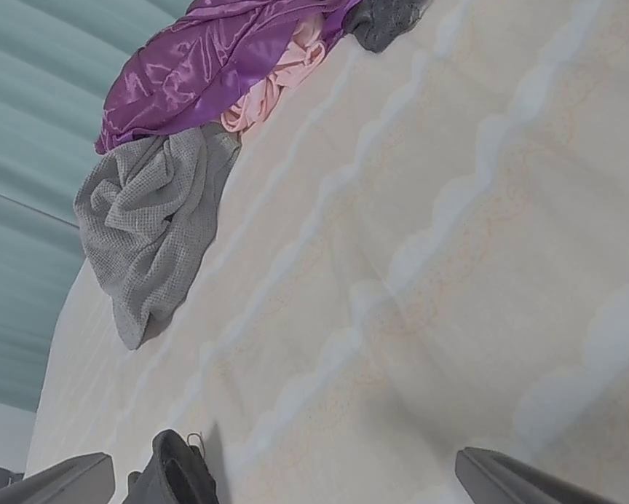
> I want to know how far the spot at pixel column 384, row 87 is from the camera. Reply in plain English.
The spot at pixel column 384, row 87 is at a depth of 8.4in.
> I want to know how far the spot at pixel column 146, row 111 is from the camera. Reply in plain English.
The spot at pixel column 146, row 111 is at a depth of 13.2in.
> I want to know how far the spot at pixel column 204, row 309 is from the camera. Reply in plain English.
The spot at pixel column 204, row 309 is at a depth of 10.9in.
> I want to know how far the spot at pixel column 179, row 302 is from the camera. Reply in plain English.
The spot at pixel column 179, row 302 is at a depth of 12.4in.
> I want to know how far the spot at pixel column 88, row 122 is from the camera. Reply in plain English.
The spot at pixel column 88, row 122 is at a depth of 51.5in.
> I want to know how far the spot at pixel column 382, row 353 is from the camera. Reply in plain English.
The spot at pixel column 382, row 353 is at a depth of 5.7in.
